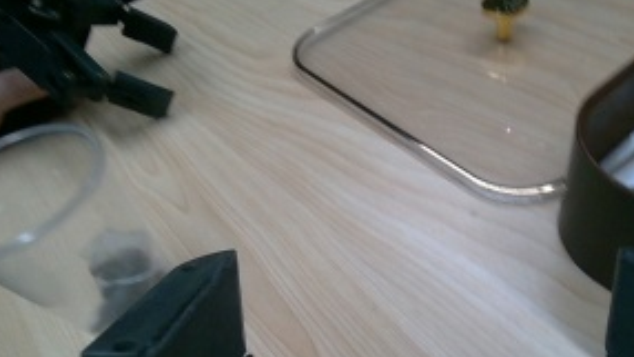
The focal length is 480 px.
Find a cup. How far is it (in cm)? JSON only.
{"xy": [25, 218], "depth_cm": 21.2}
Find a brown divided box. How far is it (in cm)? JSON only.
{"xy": [610, 220], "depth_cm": 19.0}
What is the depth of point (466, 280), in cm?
23.4
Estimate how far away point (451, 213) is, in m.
0.260
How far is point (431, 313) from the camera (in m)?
0.225
